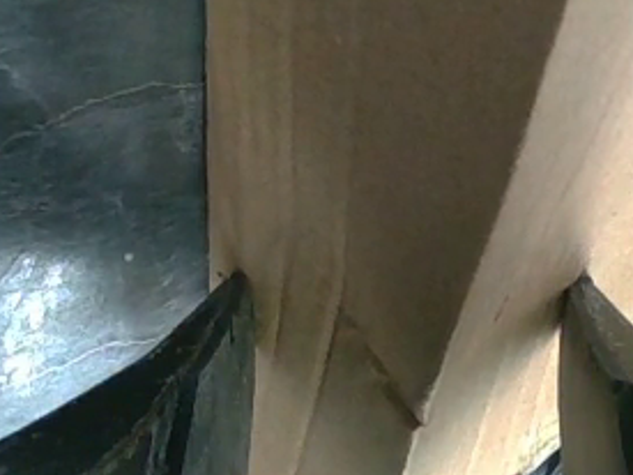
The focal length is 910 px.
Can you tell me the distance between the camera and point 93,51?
0.355 feet

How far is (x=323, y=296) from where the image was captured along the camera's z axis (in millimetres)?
114

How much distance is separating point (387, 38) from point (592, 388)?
0.171ft

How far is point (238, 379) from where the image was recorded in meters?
0.124

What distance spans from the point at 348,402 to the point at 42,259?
0.150ft

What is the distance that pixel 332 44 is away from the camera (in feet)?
0.290

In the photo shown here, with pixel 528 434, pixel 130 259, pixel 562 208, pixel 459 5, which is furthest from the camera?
pixel 528 434

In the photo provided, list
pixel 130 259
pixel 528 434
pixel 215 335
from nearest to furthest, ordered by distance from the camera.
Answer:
pixel 215 335 → pixel 130 259 → pixel 528 434

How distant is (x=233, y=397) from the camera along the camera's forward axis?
0.120m

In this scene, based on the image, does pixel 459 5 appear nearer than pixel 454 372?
Yes

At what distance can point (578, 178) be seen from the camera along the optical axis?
0.094 metres

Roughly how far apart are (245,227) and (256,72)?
3.2 centimetres

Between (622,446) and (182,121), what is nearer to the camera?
(622,446)

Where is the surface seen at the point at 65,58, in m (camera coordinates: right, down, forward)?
(-0.028, -0.021, 0.106)

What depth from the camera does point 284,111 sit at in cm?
10.2

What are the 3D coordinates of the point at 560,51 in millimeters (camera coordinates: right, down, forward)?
(20, -15, 71)

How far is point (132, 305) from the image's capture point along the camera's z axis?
14.8 cm

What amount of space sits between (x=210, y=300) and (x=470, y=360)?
4.3cm

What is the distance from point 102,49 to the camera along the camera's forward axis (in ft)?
0.357

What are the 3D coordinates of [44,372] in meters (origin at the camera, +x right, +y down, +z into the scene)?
(-0.041, 0.020, 0.145)
